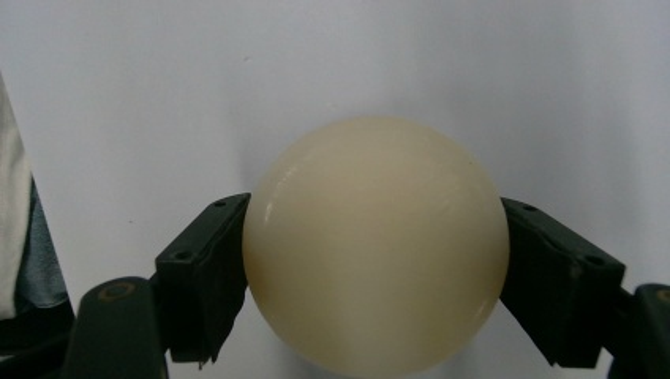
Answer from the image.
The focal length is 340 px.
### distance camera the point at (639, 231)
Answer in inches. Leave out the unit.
4.4

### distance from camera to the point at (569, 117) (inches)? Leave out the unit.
4.3

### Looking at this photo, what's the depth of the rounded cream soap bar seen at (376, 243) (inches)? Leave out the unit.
2.7

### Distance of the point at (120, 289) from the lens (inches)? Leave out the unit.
2.5

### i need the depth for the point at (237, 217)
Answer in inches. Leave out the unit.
3.2

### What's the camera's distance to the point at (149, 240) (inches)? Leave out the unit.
4.6

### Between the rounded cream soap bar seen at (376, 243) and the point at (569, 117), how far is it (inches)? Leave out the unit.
3.4

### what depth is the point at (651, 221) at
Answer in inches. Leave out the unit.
4.4

